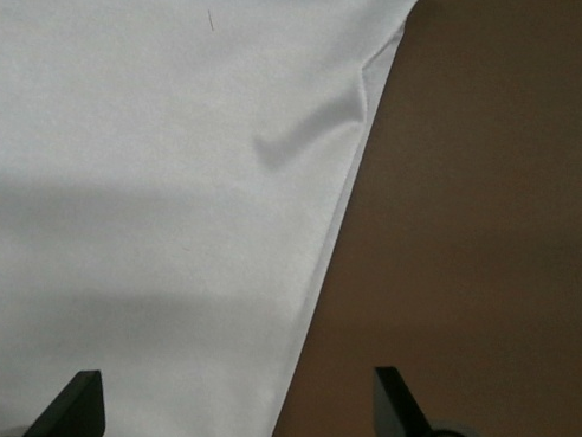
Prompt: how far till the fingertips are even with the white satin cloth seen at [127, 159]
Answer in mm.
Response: 106 mm

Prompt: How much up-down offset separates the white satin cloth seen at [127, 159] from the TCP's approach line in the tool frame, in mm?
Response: Up by 76 mm

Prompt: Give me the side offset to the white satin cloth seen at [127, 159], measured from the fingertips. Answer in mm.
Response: Left by 70 mm

